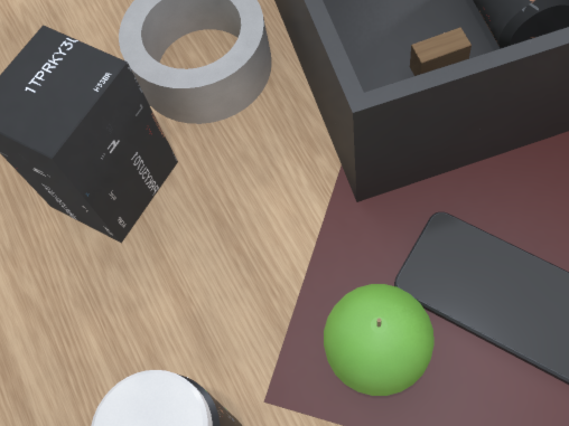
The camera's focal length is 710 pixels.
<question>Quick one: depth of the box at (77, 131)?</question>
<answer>424 millimeters</answer>
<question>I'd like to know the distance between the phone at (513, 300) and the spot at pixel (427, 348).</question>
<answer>84 millimeters</answer>
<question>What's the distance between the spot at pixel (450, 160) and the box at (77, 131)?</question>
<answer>253 millimeters</answer>
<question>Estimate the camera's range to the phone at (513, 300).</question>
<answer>467 millimeters</answer>
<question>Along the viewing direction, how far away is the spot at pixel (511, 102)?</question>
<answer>458 millimeters</answer>
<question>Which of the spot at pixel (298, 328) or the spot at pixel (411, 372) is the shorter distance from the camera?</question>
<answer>The spot at pixel (411, 372)</answer>
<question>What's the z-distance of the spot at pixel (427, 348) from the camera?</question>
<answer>422 millimeters</answer>
